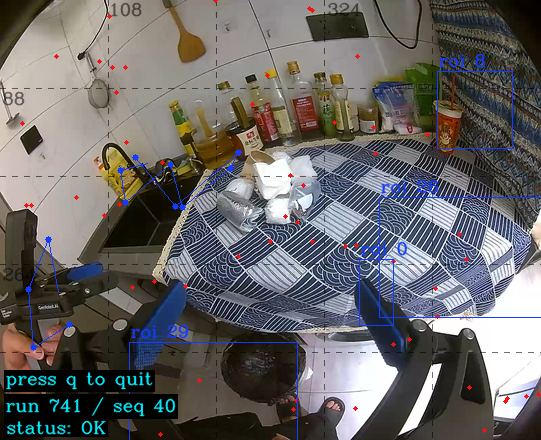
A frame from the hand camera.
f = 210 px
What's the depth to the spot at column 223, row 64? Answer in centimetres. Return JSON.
{"result_cm": 49.6}
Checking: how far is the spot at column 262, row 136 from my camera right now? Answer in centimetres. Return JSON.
{"result_cm": 61.9}
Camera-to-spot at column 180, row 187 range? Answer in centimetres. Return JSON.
{"result_cm": 73.1}
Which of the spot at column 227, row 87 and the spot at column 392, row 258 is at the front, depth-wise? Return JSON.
{"result": "spot at column 392, row 258"}
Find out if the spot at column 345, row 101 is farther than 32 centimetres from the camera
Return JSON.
{"result": true}
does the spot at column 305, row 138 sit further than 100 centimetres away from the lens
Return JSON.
{"result": false}
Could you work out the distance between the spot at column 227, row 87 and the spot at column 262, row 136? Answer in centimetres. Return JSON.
{"result_cm": 19.5}
